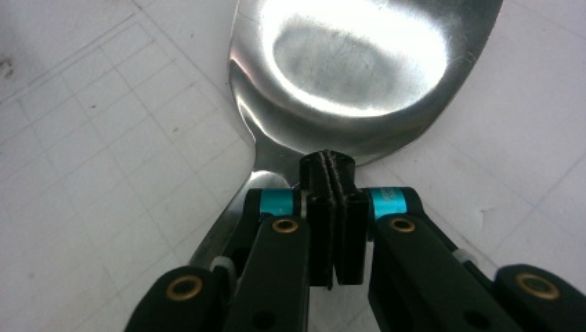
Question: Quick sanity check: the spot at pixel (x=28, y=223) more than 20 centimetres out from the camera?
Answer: no

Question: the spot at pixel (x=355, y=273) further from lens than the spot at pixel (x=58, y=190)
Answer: no

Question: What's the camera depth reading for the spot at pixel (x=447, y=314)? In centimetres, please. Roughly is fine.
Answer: 4 centimetres

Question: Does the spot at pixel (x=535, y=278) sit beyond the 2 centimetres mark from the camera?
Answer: yes

